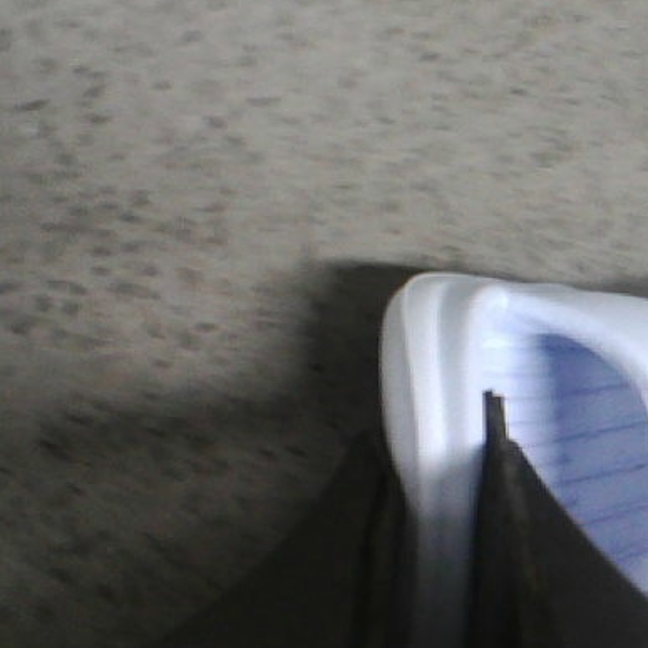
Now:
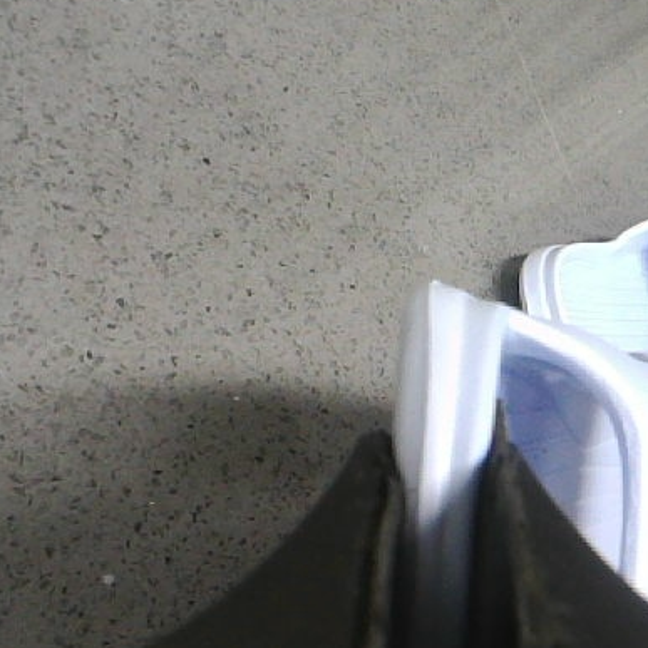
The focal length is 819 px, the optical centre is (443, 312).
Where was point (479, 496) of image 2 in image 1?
on the gripper
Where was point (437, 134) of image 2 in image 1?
out of view
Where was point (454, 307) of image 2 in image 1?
moved
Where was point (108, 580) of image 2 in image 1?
out of view
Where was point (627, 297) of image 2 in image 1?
out of view
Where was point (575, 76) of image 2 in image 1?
out of view
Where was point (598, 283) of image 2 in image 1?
out of view
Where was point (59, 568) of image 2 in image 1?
out of view
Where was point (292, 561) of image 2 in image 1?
on the gripper
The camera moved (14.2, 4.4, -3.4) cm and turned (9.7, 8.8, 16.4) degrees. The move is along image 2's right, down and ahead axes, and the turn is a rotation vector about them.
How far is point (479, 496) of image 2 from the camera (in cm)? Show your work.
Same point in image 1: it moves with the camera, so can't triangulate
Depth by eye ~ 11.4 cm
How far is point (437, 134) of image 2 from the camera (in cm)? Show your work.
Same point in image 1: out of view, so can't triangulate
Depth by eye ~ 42.2 cm
